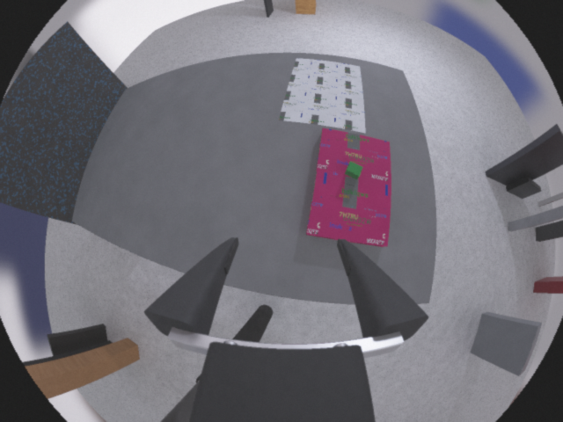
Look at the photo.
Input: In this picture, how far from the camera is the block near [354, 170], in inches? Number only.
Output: 12.8
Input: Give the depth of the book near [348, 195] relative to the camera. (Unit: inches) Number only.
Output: 13.3
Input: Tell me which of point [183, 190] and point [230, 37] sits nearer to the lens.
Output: point [183, 190]
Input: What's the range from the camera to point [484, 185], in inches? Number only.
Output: 35.6
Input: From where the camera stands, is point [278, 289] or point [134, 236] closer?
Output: point [278, 289]
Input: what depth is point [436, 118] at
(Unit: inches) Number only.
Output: 42.4
